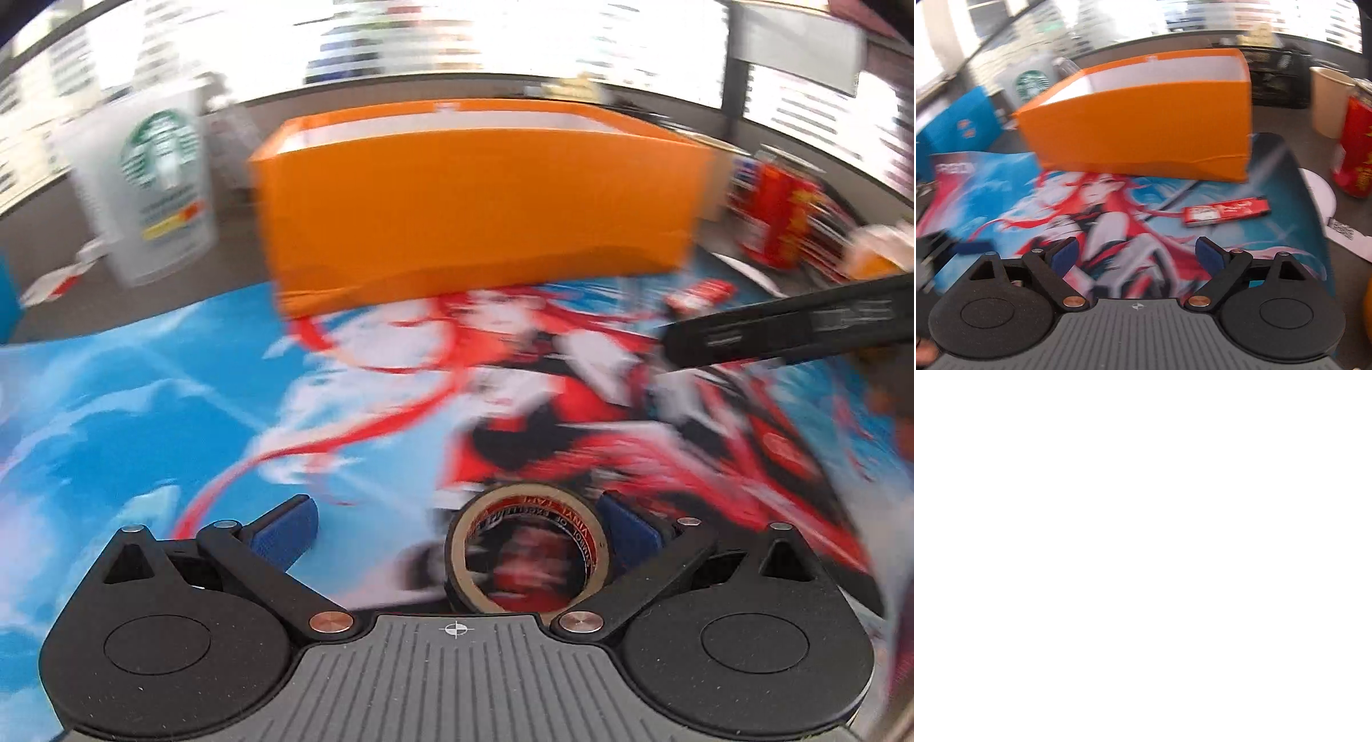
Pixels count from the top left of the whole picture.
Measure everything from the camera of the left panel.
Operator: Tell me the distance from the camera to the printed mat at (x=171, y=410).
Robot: 19.5 cm
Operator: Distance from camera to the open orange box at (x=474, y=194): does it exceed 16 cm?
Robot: Yep
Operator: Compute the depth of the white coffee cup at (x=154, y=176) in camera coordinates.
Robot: 25.6 cm
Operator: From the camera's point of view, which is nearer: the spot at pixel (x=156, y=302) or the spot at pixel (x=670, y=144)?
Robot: The spot at pixel (x=670, y=144)
